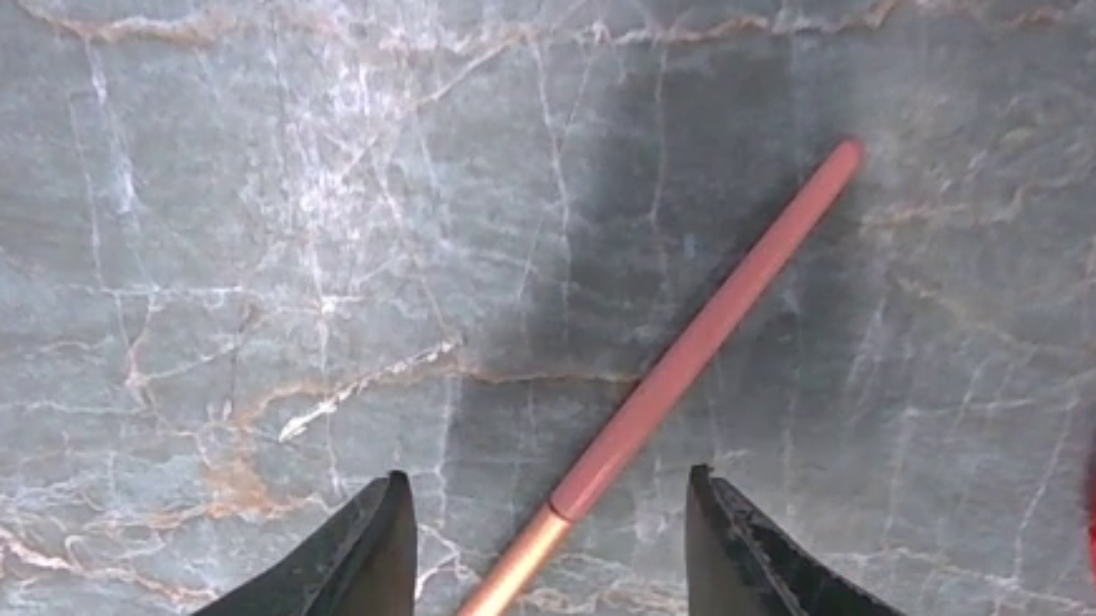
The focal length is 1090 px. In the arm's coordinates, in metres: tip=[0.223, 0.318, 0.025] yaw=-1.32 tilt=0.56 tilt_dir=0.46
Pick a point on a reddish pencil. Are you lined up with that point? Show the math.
Reddish pencil: pixel (664, 385)
Where the gripper would land: (563, 453)
Gap right in the picture ≈ 0.014 m
Gap up in the picture ≈ 0.012 m
Picture right, in the arm's axes = (cos(yaw), sin(yaw)) = (cos(-1.32), sin(-1.32)) = (0.248, -0.969)
Picture up, in the arm's axes = (-sin(yaw), cos(yaw)) = (0.969, 0.248)
Move = gap right × picture right + gap up × picture up = 0.014 × (0.248, -0.969) + 0.012 × (0.969, 0.248) = (0.015, -0.011) m
New position = tip + move = (0.223, 0.318) + (0.015, -0.011) = (0.238, 0.307) m
Distance to move = √(0.015² + (-0.011)²) = 0.019 m
Lined up (within 0.02 m)? 0.019 < 0.02, so yes
